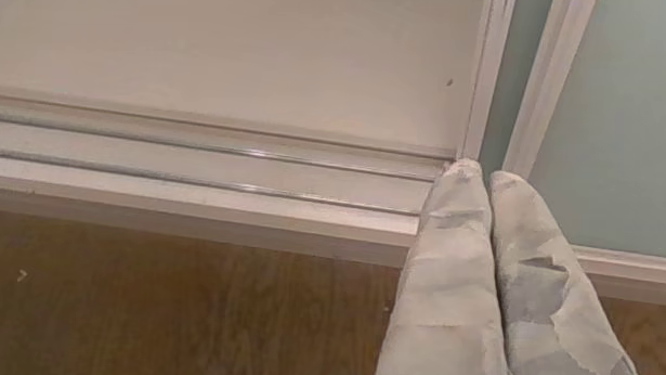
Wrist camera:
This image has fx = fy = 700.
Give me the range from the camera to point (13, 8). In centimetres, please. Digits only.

85.6

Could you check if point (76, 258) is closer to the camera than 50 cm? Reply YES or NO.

NO

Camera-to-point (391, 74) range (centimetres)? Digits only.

78.6

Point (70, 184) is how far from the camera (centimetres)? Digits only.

75.9

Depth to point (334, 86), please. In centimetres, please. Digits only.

78.7

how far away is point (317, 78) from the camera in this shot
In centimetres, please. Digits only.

79.2

